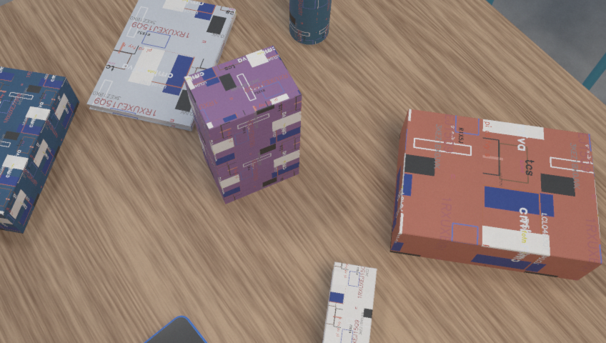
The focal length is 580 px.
The photo places the box located at (496, 196) at a depth of 0.60 m.
Out of the book located at (161, 60) and pixel (267, 145), the one further from the camera is the book located at (161, 60).
The range offset of pixel (491, 51) beyond pixel (504, 204) is 0.17 m.
